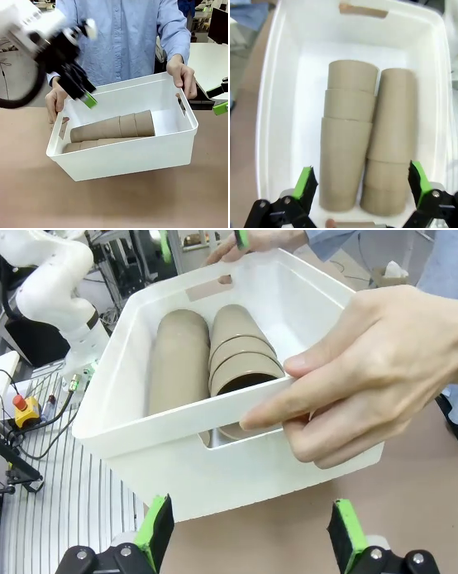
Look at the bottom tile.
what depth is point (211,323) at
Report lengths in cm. Roughly 49.3 cm.
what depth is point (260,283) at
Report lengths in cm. Roughly 47.3 cm.
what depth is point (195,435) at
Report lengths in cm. Roughly 20.6 cm.
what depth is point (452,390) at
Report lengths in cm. Roughly 45.7 cm.
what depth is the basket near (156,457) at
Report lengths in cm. Roughly 19.8 cm.
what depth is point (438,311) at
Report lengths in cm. Roughly 12.4 cm.
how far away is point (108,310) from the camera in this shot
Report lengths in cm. 231.3 cm or so.
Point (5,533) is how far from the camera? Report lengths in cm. Looks like 58.3 cm.
